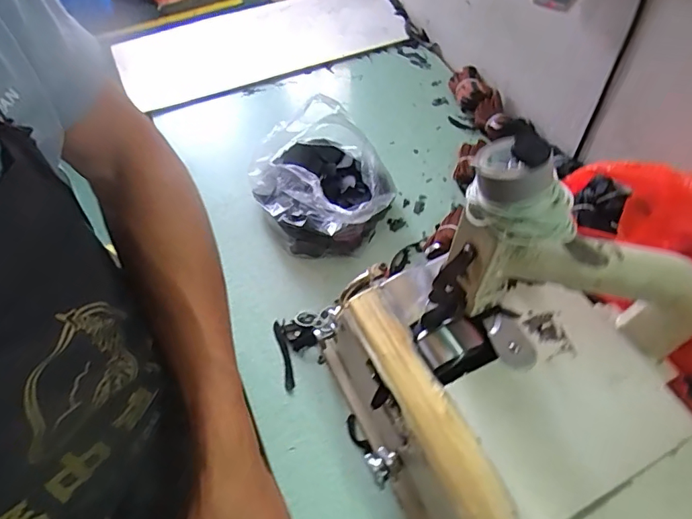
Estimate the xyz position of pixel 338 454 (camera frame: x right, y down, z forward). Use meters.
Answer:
(-0.008, 0.215, 0.543)

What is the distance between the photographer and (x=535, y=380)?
443 millimetres

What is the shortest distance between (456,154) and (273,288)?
0.368 m

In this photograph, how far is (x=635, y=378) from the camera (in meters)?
0.443

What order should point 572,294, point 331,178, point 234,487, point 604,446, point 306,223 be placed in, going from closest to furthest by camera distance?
1. point 234,487
2. point 604,446
3. point 572,294
4. point 306,223
5. point 331,178

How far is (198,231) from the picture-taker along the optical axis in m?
0.362

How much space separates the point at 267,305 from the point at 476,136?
448 millimetres

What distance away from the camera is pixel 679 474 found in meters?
0.401

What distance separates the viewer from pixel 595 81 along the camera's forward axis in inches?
26.55

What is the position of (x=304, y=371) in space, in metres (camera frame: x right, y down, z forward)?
(-0.051, 0.135, 0.594)

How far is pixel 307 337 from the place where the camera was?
2.022 feet

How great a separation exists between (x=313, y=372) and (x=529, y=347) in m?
0.255

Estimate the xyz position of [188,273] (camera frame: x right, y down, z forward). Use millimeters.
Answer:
(-111, 10, 346)

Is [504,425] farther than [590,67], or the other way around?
[590,67]

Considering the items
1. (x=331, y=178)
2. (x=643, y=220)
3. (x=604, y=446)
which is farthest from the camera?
(x=331, y=178)

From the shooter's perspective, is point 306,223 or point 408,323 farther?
point 306,223

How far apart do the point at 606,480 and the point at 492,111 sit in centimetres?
58.7

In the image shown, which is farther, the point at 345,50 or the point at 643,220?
the point at 345,50

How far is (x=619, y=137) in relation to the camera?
0.679m

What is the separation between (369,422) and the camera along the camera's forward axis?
55.0 cm

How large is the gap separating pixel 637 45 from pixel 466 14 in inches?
13.40

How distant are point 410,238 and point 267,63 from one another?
570 mm

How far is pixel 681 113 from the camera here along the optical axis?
58.7 centimetres
